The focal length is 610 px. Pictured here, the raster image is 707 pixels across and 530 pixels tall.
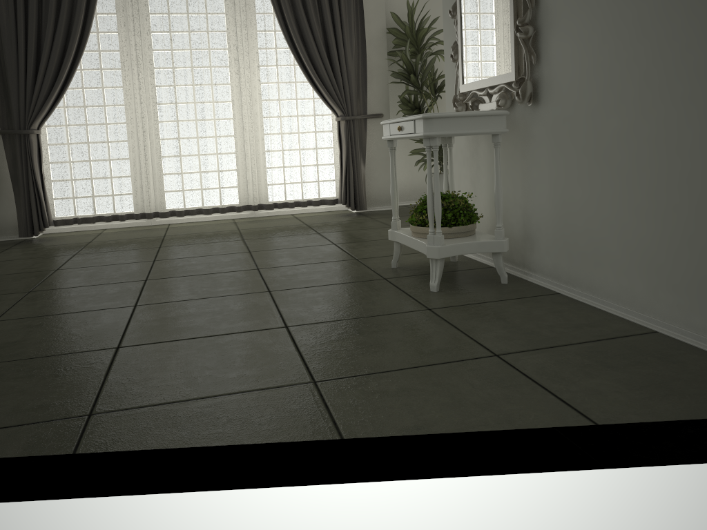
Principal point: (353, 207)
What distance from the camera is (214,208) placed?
228 inches

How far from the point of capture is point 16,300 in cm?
304

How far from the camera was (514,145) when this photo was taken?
298 cm

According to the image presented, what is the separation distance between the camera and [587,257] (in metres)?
2.47

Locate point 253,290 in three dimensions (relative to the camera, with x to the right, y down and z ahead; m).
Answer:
(-0.49, 0.41, 2.98)

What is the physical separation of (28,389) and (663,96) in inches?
87.0

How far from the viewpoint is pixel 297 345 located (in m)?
2.13

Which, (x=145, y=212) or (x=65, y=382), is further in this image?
(x=145, y=212)

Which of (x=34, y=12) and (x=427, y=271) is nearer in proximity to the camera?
(x=427, y=271)

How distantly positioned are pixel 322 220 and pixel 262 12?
2.02 metres

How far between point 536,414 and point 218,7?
503 cm

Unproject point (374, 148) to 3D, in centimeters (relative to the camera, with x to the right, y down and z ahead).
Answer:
(21, -60, 615)

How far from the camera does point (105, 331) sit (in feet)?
7.93

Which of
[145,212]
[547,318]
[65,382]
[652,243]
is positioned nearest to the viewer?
[65,382]

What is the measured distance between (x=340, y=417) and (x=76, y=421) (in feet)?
2.29

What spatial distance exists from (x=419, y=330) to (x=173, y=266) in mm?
2038

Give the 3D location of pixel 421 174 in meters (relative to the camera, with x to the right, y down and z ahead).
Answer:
(0.74, -0.35, 6.62)

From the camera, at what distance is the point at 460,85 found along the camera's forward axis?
336 cm

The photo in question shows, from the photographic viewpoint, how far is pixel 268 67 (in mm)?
5737

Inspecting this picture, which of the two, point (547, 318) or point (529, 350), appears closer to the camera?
point (529, 350)

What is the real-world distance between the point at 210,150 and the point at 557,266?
12.7ft

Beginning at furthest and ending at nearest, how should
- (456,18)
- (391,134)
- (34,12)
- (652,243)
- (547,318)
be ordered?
(34,12) > (456,18) > (391,134) > (547,318) > (652,243)

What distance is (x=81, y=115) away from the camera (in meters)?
5.42
